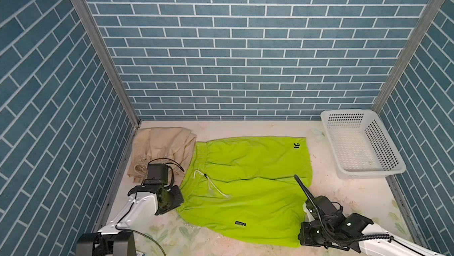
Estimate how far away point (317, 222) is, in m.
0.687
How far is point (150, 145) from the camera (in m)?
1.086
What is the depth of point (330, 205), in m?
0.671
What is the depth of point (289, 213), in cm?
90.7
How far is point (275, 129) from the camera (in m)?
1.217
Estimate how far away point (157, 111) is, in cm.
125.0
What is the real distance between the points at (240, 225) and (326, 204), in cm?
35.0
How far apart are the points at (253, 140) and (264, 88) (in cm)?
24.5
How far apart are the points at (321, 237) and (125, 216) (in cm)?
51.9
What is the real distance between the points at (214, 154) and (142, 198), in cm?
52.1
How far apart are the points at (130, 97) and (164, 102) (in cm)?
15.9
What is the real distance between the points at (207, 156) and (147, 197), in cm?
49.4
